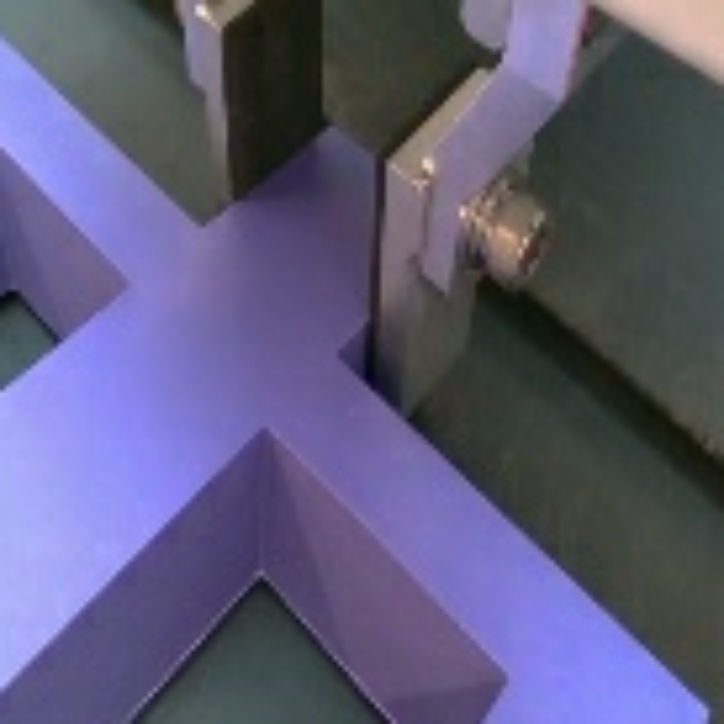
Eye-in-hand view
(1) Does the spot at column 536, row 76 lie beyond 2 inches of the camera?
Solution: yes
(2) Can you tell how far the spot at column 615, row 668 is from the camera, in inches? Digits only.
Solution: 4.1
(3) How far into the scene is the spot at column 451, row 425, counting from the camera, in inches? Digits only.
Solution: 6.6
